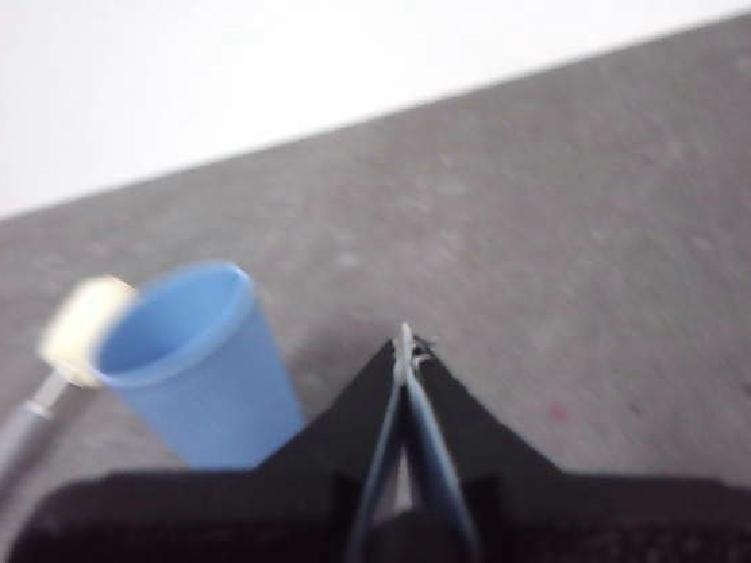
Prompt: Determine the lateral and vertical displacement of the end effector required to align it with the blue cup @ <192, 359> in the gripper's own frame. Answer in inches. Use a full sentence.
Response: To center the blue cup @ <192, 359> on the tool axis, the gripper moves 3.6 in left and 2.9 in down.

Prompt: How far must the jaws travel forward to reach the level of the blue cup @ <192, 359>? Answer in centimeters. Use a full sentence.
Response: The remaining forward travel before the fingers are even with the blue cup @ <192, 359> is 11.3 cm.

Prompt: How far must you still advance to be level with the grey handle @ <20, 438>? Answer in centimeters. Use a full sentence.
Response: The grey handle @ <20, 438> lies ahead of the gripper tips, along the gripper axis, by 22.7 cm.

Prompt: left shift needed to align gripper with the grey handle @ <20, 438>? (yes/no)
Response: yes

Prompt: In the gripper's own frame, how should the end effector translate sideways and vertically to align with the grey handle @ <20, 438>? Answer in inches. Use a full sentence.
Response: The alignment correction needed for the grey handle @ <20, 438> in gripper coordinates is 10.4 in left and 8.2 in down.

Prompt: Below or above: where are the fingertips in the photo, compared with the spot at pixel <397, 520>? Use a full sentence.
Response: In the photo, the fingertips are above the spot at pixel <397, 520>.

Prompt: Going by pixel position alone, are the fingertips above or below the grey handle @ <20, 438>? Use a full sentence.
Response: In the photo, the fingertips are above the grey handle @ <20, 438>.

